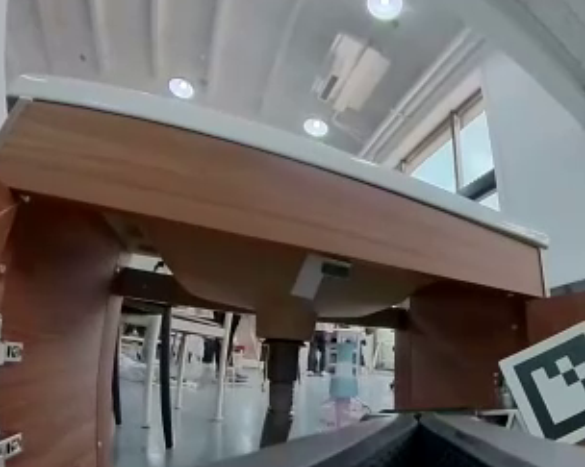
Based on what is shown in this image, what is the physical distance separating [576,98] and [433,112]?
3.14 metres

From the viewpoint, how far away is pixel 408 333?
544mm

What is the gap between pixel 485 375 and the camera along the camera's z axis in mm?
321

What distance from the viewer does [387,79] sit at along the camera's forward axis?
16.845ft

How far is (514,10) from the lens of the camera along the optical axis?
1.38m

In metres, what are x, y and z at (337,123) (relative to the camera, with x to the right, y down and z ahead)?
(0.837, -2.305, 6.060)

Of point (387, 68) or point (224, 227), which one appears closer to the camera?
point (224, 227)

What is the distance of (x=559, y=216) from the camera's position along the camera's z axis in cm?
182.4

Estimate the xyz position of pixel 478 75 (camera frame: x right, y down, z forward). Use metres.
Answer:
(2.494, -2.476, 3.506)

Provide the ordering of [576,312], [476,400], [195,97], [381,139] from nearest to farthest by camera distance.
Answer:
[576,312]
[476,400]
[381,139]
[195,97]

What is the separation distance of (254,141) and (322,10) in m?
5.86

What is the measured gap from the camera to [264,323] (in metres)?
0.35

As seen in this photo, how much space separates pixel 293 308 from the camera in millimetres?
335

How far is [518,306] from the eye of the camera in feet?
0.97

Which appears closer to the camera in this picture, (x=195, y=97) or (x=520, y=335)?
(x=520, y=335)

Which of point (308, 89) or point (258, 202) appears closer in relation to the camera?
point (258, 202)

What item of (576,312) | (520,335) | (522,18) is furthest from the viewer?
(522,18)

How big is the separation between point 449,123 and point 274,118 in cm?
432.0

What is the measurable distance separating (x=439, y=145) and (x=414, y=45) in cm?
181.1

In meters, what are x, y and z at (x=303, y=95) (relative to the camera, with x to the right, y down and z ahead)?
(0.095, -3.067, 6.496)

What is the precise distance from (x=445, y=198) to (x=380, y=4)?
4.67 m

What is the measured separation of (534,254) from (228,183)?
0.35 m

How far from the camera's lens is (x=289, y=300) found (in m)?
0.32
